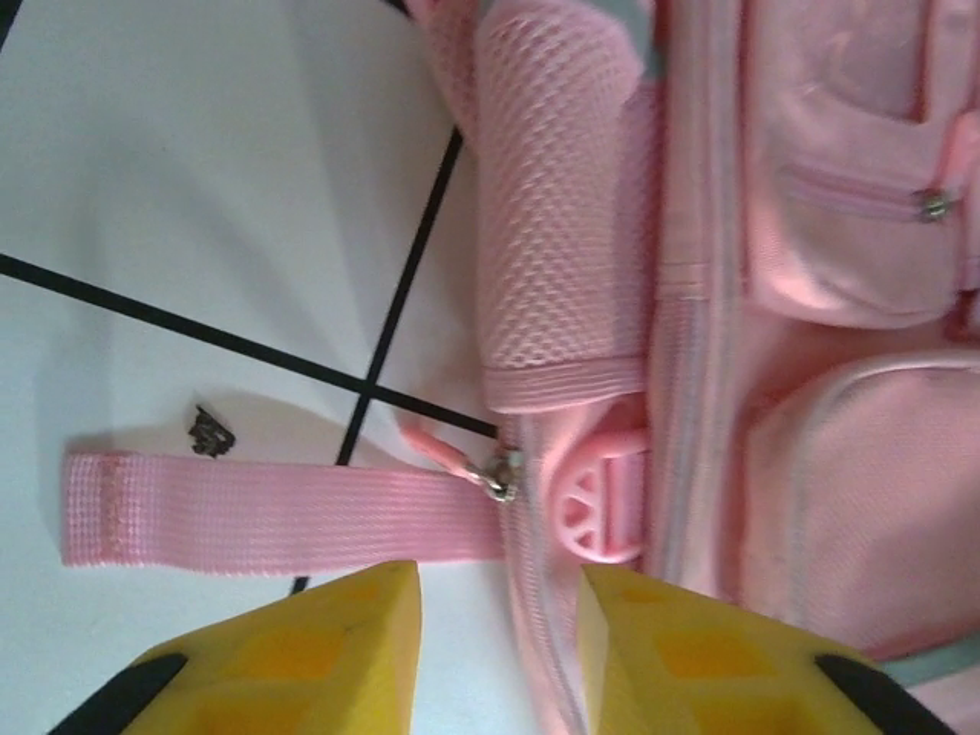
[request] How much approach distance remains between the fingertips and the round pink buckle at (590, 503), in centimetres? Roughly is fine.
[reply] Around 5 centimetres.
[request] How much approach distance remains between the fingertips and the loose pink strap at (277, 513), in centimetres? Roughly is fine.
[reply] Around 5 centimetres.
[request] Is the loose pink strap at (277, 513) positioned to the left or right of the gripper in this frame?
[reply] Left.
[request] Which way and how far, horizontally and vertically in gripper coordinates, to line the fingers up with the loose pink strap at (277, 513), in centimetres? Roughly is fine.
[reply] 5 centimetres to the left, 3 centimetres down.
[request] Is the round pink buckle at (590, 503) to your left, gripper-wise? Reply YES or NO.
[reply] NO.
